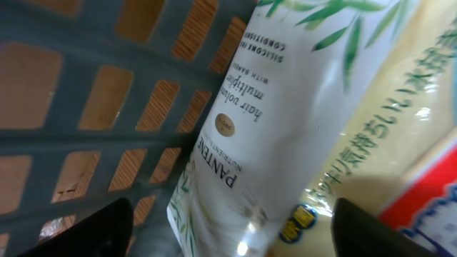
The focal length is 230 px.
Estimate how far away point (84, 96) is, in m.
0.077
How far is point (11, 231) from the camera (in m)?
0.086
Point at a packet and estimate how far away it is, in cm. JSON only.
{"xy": [316, 43], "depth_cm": 7.2}
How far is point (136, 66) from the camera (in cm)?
8.3
